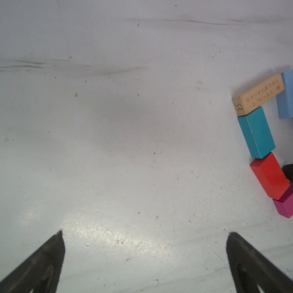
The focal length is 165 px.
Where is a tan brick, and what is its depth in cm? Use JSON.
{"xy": [259, 95], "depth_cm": 21.3}
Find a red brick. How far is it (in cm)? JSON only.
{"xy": [270, 175], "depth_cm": 22.3}
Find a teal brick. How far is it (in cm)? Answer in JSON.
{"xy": [256, 132], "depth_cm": 21.5}
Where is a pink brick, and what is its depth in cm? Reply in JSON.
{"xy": [291, 200], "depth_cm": 23.6}
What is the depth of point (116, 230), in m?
0.19
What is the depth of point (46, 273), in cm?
8.0
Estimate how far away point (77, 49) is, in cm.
16.4
